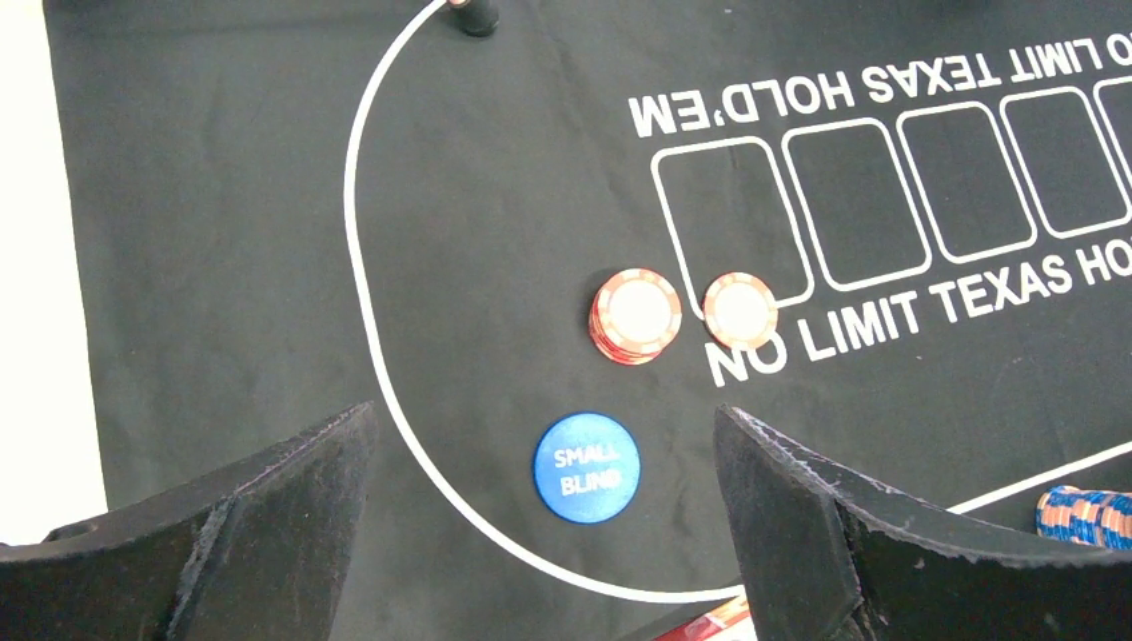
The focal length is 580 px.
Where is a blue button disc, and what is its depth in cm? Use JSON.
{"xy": [588, 457], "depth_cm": 25.8}
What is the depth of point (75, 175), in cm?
24.3
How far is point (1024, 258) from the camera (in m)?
0.334
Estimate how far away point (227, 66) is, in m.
0.265
